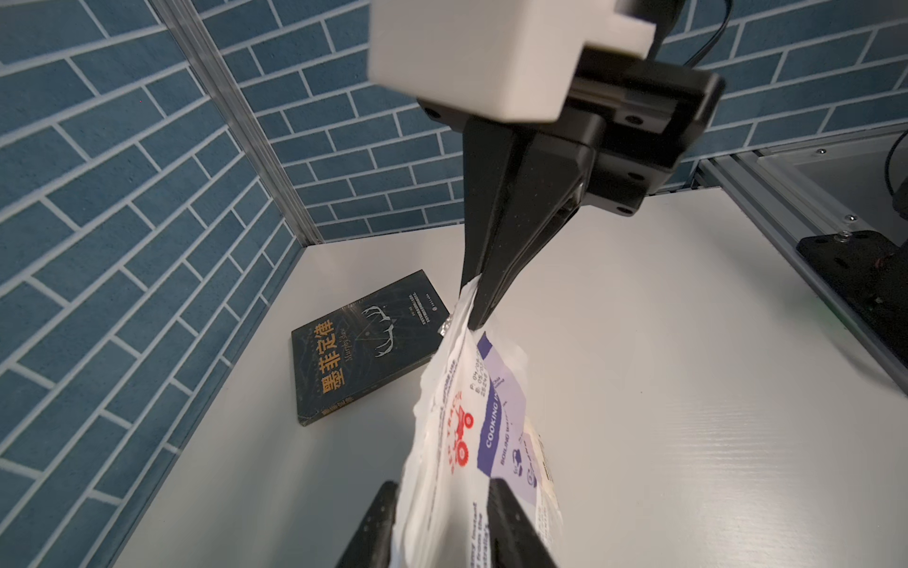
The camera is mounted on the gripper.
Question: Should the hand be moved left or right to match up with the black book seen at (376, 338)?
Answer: left

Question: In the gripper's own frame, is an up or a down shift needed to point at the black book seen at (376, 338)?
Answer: down

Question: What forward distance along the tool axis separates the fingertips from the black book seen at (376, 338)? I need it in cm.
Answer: 28.2 cm

